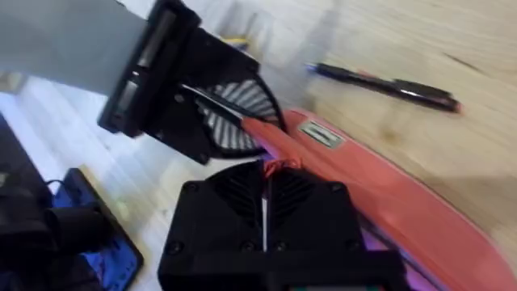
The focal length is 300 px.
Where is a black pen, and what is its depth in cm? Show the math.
Position in the image: (417, 93)
Edge pixels: (314, 63), (461, 105)
Size in the image = √((461 − 314)² + (105 − 63)²) = 153 px
Actual size ≈ 13.4 cm
Distance from the camera = focal length × actual size ÷ size in the image = 300 × 13.4 ÷ 153 = 26.3 cm
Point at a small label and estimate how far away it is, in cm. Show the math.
Position in the image: (321, 134)
Edge pixels: (303, 123), (339, 145)
Size in the image = √((339 − 303)² + (145 − 123)²) = 42 px
Actual size ≈ 3.7 cm
Distance from the camera = focal length × actual size ÷ size in the image = 300 × 3.7 ÷ 42 = 26.4 cm
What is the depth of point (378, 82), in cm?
27.3
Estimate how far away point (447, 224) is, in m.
0.19
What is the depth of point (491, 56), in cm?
24.2
